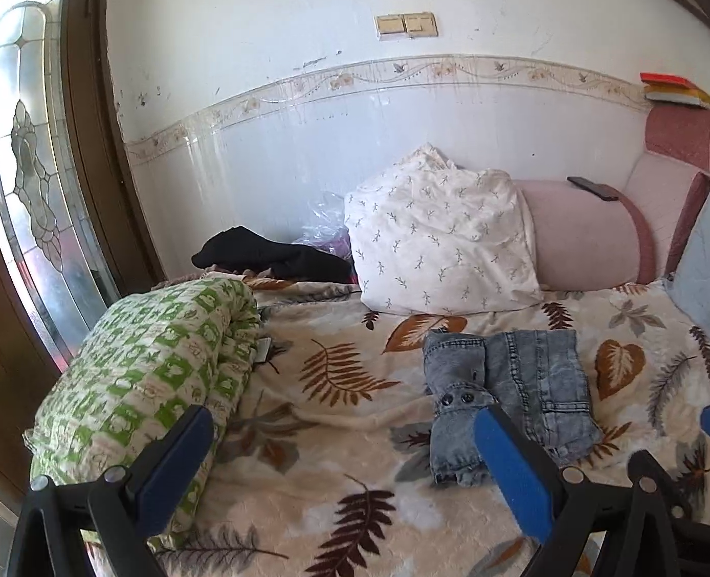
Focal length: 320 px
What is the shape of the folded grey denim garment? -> The folded denim garment is roughly rectangular.
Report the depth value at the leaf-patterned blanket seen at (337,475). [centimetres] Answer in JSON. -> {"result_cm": 31.7}
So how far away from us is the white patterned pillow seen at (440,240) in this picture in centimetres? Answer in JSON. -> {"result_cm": 56.9}
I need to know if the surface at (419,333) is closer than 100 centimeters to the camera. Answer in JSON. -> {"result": true}
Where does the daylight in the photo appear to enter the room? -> Daylight appears to enter through the decorative glass panel on the left side.
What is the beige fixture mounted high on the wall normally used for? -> It is normally used for switching electrical lights on and off.
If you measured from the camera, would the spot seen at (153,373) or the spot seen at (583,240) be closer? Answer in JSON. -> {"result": "spot seen at (153,373)"}
